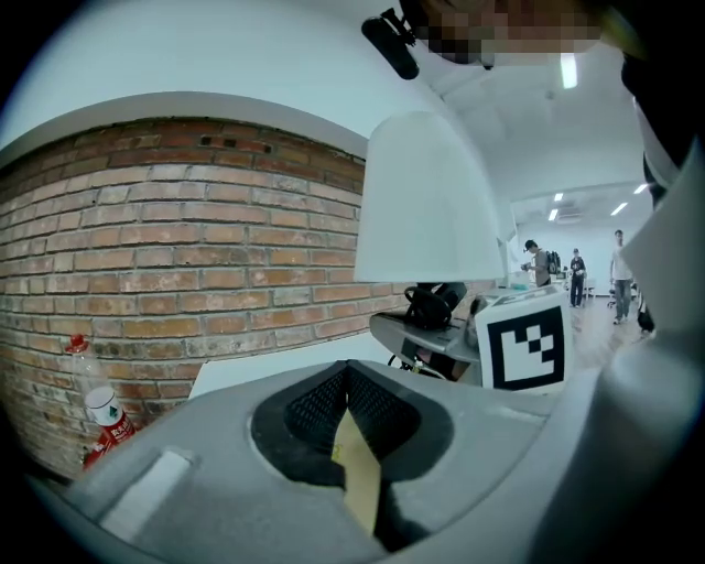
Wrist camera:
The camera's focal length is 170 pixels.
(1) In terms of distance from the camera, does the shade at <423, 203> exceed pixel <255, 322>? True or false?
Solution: False
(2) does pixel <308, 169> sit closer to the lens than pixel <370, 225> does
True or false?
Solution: False
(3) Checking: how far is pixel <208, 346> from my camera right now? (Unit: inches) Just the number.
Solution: 13.3
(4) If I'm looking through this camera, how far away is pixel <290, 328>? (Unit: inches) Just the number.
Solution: 18.5
